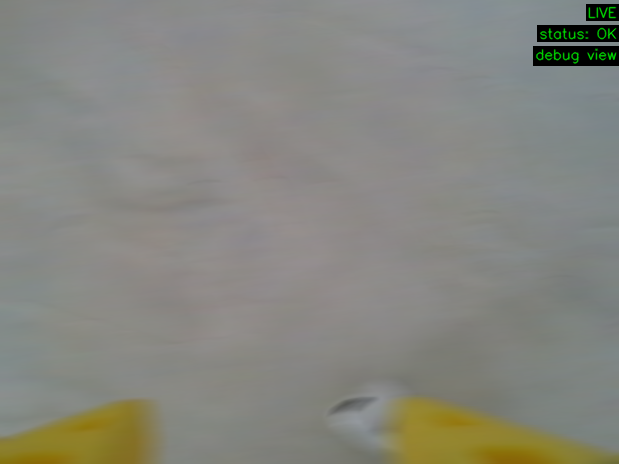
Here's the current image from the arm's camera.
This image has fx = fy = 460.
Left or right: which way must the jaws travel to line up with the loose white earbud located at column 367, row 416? right
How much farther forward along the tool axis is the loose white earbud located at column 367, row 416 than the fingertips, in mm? roughly 53 mm
